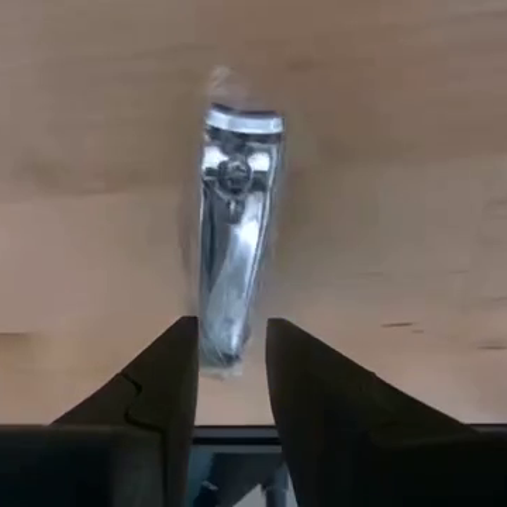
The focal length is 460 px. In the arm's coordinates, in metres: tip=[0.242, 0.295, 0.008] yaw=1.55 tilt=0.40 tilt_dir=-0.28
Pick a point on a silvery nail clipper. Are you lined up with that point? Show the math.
Silvery nail clipper: pixel (231, 288)
Going straight down, the gripper lands at: (241, 311)
Offset right in the picture ≈ -0.003 m
Offset up in the picture ≈ 0.008 m
Picture right, in the arm's axes = (cos(yaw), sin(yaw)) = (cos(1.55), sin(1.55)) = (0.021, 1.000)
Picture up, in the arm's axes = (-sin(yaw), cos(yaw)) = (-1.000, 0.021)
Move = offset right · picture right + offset up · picture up = -0.003 · (0.021, 1.000) + 0.008 · (-1.000, 0.021) = (-0.008, -0.003) m
New position = tip + move = (0.242, 0.295) + (-0.008, -0.003) = (0.234, 0.292) m
Length of the move = √((-0.008)² + (-0.003)²) = 0.009 m
Lined up (within 0.02 m)? 0.009 < 0.02, so yes
